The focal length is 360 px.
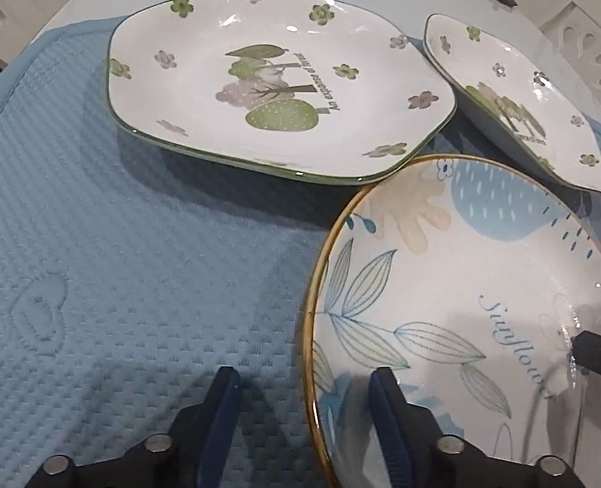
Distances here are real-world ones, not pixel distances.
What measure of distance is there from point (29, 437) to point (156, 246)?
94 millimetres

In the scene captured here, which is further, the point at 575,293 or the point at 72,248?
the point at 575,293

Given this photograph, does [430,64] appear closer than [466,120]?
Yes

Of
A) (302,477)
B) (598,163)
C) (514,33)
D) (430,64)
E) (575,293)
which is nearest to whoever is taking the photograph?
(302,477)

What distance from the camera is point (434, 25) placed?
9.09 inches

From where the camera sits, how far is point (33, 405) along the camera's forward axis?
0.095 m

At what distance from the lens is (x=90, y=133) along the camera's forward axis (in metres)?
0.156

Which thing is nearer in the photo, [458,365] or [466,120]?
[458,365]

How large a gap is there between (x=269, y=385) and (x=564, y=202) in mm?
244

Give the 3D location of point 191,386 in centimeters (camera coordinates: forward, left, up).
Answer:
(11.4, 3.9, -4.9)

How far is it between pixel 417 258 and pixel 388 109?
0.305ft

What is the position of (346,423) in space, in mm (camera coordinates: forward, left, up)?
(106, -15, -59)

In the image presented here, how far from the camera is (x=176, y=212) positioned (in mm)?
144

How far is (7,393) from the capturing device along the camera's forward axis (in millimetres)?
94

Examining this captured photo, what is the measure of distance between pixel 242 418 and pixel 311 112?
0.154 meters

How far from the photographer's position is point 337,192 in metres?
0.165

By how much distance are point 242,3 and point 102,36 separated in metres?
0.104

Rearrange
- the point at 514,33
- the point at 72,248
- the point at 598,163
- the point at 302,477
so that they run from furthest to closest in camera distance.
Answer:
the point at 514,33 > the point at 598,163 > the point at 72,248 > the point at 302,477

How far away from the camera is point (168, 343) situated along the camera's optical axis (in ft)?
0.390

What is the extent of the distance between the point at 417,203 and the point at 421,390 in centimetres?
8.2

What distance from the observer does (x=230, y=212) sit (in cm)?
14.9

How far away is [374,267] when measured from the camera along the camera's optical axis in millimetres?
143

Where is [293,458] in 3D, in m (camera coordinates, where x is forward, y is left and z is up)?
(0.109, 0.002, -0.075)
